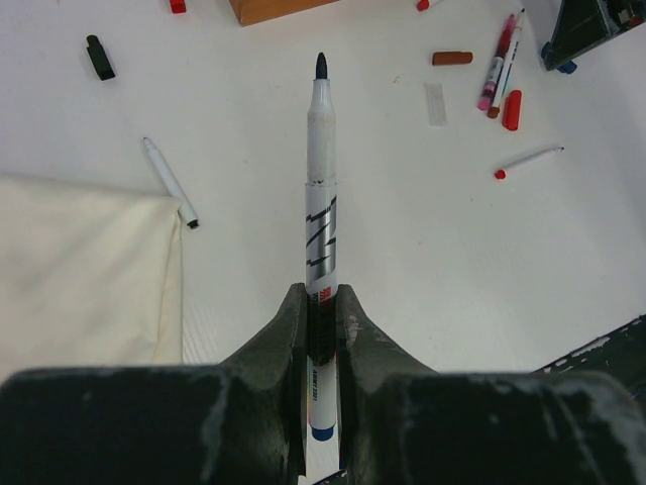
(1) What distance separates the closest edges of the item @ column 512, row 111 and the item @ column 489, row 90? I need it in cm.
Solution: 1.5 cm
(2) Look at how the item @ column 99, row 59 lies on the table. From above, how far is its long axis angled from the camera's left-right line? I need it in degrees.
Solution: 66 degrees
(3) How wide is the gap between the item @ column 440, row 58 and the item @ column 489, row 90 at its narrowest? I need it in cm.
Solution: 2.1 cm
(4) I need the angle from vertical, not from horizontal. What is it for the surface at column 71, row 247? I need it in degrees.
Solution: 87 degrees
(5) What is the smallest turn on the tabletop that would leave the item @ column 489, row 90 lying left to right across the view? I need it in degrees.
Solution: 69 degrees
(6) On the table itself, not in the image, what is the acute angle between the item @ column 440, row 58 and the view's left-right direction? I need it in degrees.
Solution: 7 degrees
